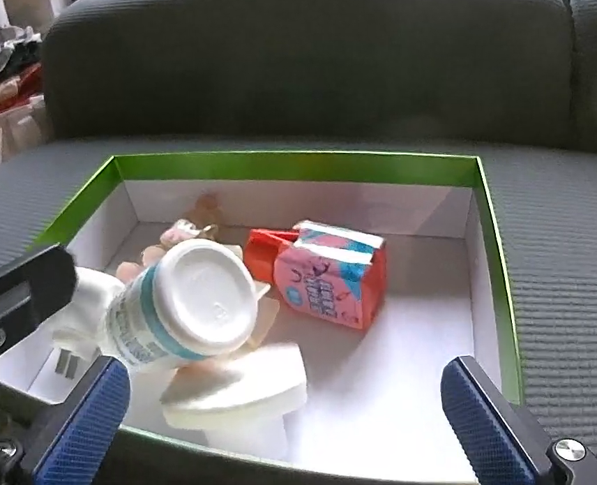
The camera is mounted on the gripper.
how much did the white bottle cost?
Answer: can't tell from the photo
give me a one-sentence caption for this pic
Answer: A gripper reaches over a green-rimmed box holding a white bottle, a pink and red packet and other small items.
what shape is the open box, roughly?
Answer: rectangular
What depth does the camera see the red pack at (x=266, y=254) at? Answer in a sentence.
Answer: The photo places the red pack at (x=266, y=254) at a depth of 0.254 m.
